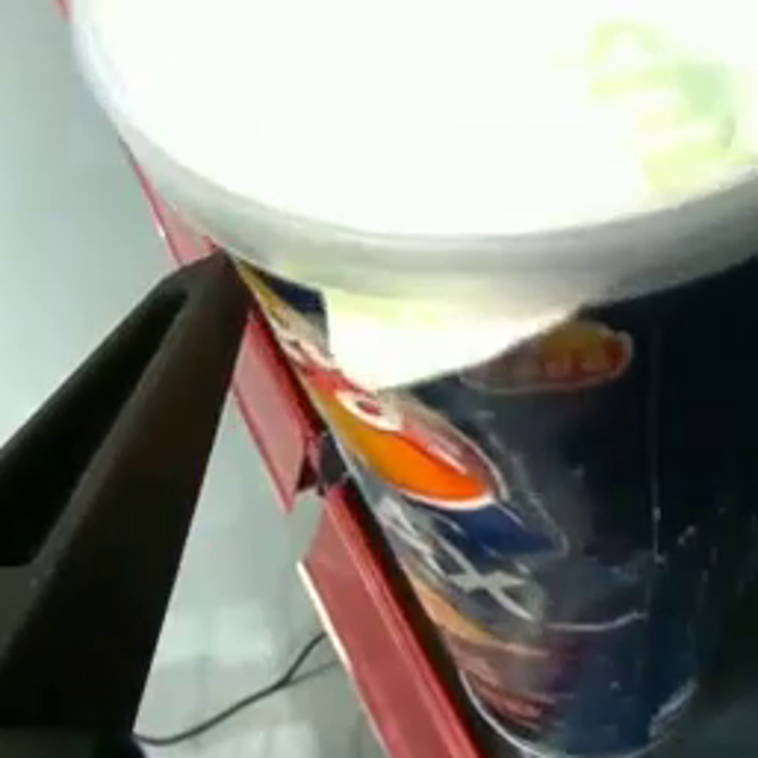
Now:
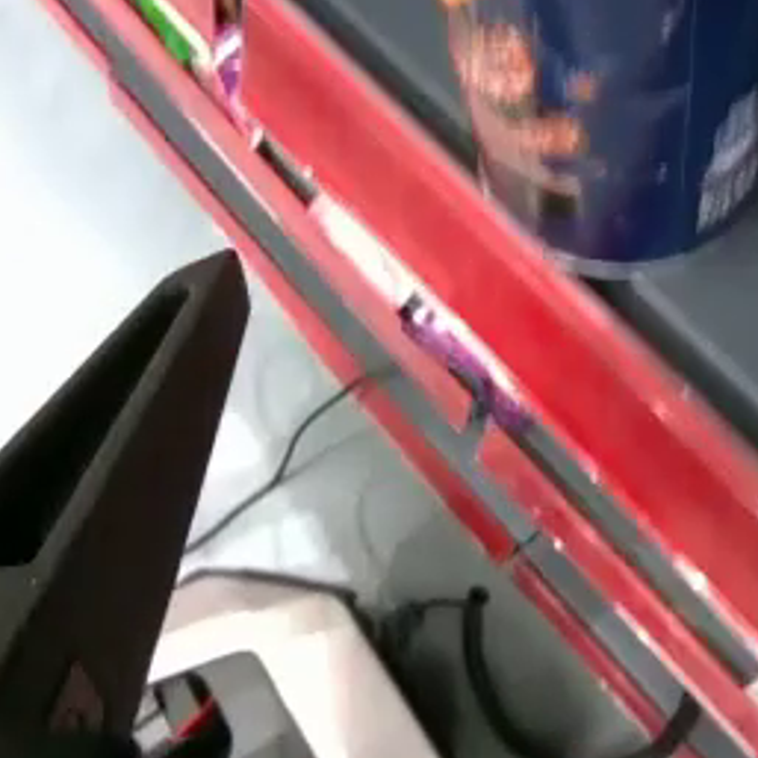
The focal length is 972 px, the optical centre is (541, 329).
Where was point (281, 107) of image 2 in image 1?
[339, 597]
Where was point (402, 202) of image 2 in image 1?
[428, 755]
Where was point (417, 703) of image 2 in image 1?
out of view
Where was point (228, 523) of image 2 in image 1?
[225, 718]
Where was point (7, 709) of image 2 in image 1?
on the gripper
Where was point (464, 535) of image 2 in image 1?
out of view
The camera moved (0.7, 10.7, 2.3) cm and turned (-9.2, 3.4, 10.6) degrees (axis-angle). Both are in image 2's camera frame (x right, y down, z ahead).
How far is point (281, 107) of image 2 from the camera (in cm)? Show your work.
Match in image 1: (339, 597)
Lens distortion: small
Corrected for the turn = (339, 597) rotated by (9.2, -3.4, -10.6) degrees = (324, 475)
Shift in y = 475 - 107 = 368 px
Pixels from centre = 475 - 329 = 146 px
Depth = (focal length · move down - pixels from centre · move ahead) / shift = (972 · 10.7 - 146 · 2.3) / 368 = (10400.4 - 335.8) / 368 = 10064.6 / 368 = 27.3 cm
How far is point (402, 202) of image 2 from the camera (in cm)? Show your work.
Match in image 1: (428, 755)
Lens distortion: small
Corrected for the turn = (428, 755) rotated by (9.2, -3.4, -10.6) degrees = (440, 600)
Shift in y = 600 - 202 = 398 px
Pixels from centre = 600 - 329 = 271 px
Depth = (focal length · move down - pixels from centre · move ahead) / shift = (972 · 10.7 - 271 · 2.3) / 398 = (10400.4 - 623.3) / 398 = 9777.1 / 398 = 24.6 cm
